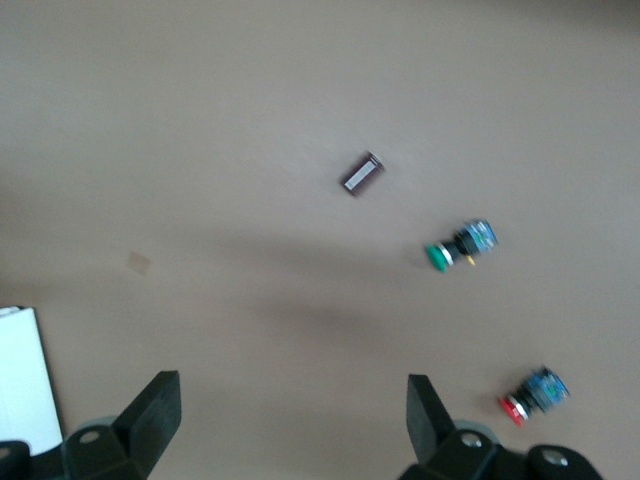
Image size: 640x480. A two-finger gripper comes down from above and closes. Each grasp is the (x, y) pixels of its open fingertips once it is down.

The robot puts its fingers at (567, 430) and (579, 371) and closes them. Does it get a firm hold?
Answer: No

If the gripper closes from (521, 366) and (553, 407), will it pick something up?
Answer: Yes

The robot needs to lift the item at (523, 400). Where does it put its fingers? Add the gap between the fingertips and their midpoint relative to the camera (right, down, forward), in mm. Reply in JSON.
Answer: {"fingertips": [[498, 408], [549, 364]], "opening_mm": 90, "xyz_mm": [268, 194, 511]}

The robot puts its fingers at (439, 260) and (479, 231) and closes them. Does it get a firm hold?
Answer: No

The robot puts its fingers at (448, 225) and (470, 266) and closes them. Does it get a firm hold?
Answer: Yes

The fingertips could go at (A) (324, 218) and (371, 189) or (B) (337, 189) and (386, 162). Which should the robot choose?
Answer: B

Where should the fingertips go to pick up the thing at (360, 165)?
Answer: [[347, 161], [374, 188]]

